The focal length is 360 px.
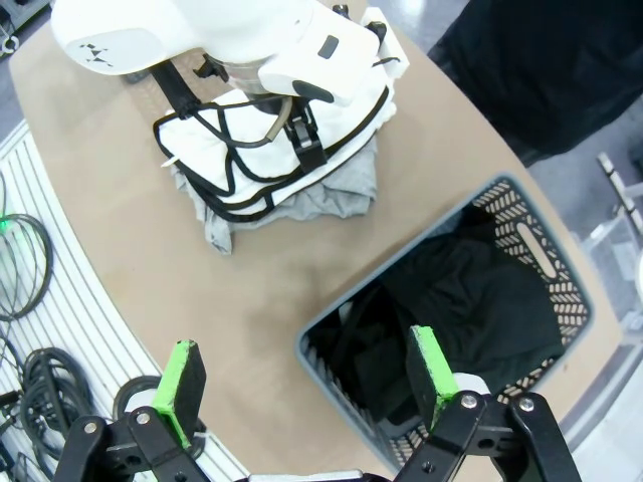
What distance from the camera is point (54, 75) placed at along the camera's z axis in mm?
483

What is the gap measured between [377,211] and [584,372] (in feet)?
1.444

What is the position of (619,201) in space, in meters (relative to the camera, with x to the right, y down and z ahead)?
(1.587, -0.260, 1.463)

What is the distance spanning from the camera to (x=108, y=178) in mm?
467

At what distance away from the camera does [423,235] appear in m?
0.347

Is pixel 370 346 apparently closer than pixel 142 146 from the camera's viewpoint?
Yes

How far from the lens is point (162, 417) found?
0.091 metres

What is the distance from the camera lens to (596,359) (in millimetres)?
470

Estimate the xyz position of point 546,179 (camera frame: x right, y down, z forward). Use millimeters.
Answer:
(1042, -329, 1449)

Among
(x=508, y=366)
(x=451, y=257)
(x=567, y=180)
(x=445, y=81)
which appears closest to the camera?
(x=508, y=366)

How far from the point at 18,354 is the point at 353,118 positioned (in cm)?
79.6

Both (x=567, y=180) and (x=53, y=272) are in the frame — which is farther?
(x=567, y=180)

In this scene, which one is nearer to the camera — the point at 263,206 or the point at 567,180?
the point at 263,206

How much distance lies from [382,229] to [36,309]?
68.4 cm

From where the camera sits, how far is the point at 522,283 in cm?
33.9

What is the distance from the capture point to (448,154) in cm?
49.4

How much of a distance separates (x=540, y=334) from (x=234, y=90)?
1.579 ft

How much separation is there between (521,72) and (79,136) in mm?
726

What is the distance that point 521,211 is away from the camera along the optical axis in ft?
1.249

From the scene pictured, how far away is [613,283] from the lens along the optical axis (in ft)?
4.552

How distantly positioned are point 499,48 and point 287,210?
44.9 centimetres

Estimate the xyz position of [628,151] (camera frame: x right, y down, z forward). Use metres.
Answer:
(1.784, -0.576, 1.513)

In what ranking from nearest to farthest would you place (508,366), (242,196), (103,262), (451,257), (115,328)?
1. (508,366)
2. (451,257)
3. (242,196)
4. (103,262)
5. (115,328)
